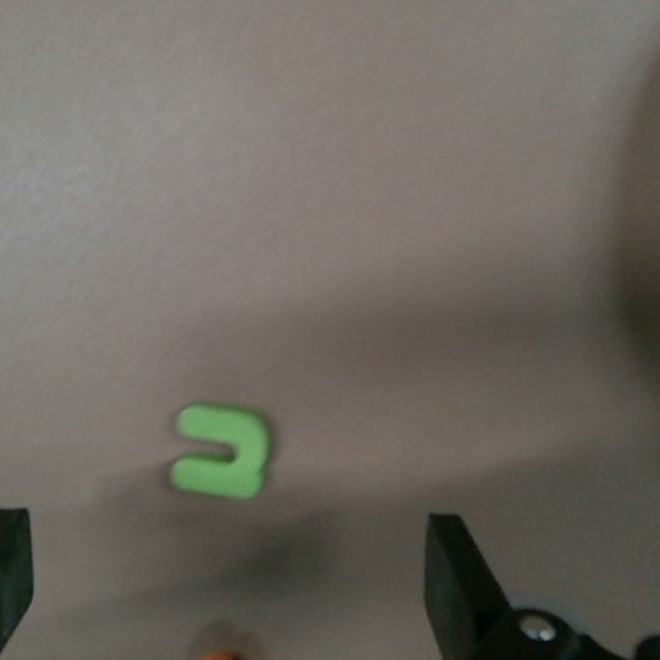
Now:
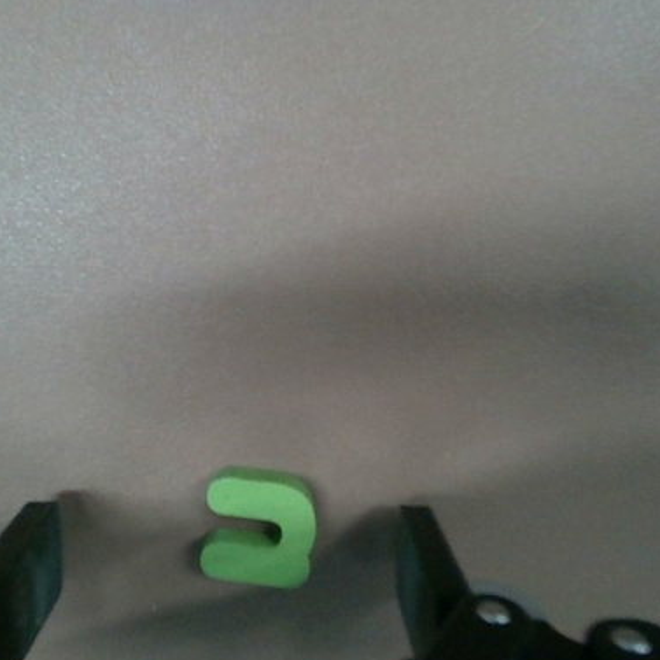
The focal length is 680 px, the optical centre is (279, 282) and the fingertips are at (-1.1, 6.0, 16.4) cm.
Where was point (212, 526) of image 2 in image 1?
[182, 451]
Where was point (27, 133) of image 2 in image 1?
[41, 126]
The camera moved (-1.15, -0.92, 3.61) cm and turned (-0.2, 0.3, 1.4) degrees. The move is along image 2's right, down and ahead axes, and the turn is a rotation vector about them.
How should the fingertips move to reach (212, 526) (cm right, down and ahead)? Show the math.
Same point in image 1: (182, 451)
Lens distortion: small
With the camera's turn undone = (182, 451) rotated by (0.2, -0.3, -1.4) degrees = (183, 451)
Parallax in y = 451 - 526 = -75 px
Pixels from centre = 451 - 282 = 169 px
Depth = (focal length · move down - pixels from centre · move ahead) / parallax = (680 · (-0.92) - 169 · 3.61) / (-75) = (-625.6 - 610.09) / (-75) = -1235.69 / (-75) = 16.5 cm
Right of the camera = (x - centre x) · depth / focal length = (212 - 279) · 16.5 / 680 = -1.6 cm
Down from the camera = (y - centre y) · depth / focal length = (526 - 282) · 16.5 / 680 = 5.9 cm
Offset = (right, down, depth) - fingertips = (-1.6, 5.9, 16.5) - (-1.1, 6.0, 16.4) = (-0.5, -0.1, 0.1) cm
Between the fingers? yes
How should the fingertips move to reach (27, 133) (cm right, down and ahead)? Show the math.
Same point in image 1: (41, 126)
Lens distortion: small
With the camera's turn undone = (41, 126) rotated by (0.2, -0.3, -1.4) degrees = (33, 129)
Parallax in x = 33 - 27 = 6 px, too small to triangulate
Depth ≈ 15.1 cm
Right of the camera = (x - centre x) · depth / focal length = (27 - 279) · 15.1 / 680 = -5.6 cm
Down from the camera = (y - centre y) · depth / focal length = (133 - 282) · 15.1 / 680 = -3.3 cm
Offset = (right, down, depth) - fingertips = (-5.6, -3.3, 15.1) - (-1.1, 6.0, 16.4) = (-4.5, -9.3, -1.3) cm
Between the fingers? no
